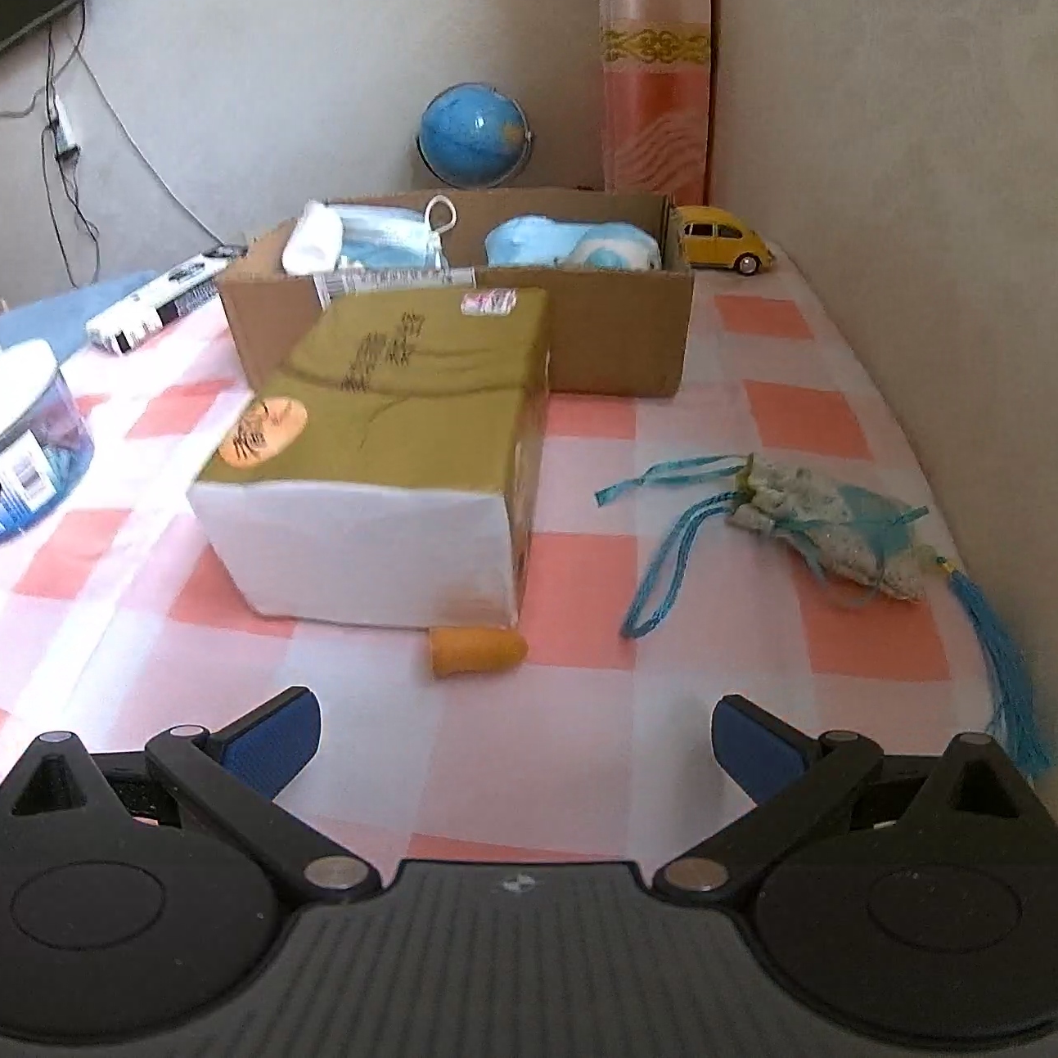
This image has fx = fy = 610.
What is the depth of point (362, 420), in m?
0.168
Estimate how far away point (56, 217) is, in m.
1.099
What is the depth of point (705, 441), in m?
0.250
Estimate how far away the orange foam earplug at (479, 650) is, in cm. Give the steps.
Real span ≈ 2.9 cm
Edges: (429, 653), (528, 648)
Span in the image = √((528 - 429)² + (653 - 648)²) = 99 px
Depth = focal length · real span / span in the image = 610 · 2.9 / 99 = 17.9 cm
